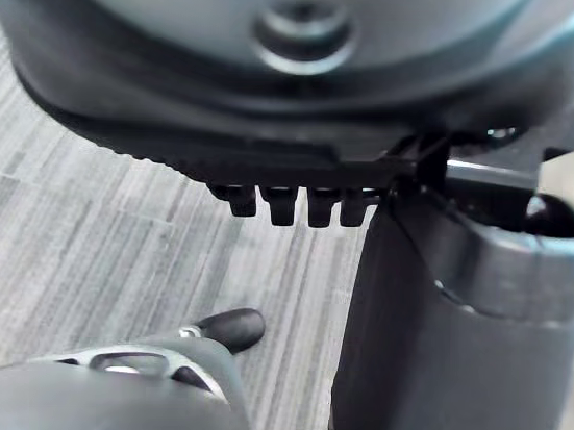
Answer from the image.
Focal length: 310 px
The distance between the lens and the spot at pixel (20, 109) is 61.0 cm.
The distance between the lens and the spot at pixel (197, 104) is 5.4 cm.
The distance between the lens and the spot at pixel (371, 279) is 6.4 cm.
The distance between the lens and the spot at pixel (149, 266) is 54.2 cm.
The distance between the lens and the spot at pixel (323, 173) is 7.2 cm.
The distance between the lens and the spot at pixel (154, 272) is 53.9 cm.
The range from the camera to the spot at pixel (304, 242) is 58.7 cm.
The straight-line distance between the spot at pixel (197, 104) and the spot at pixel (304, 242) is 54.0 cm.
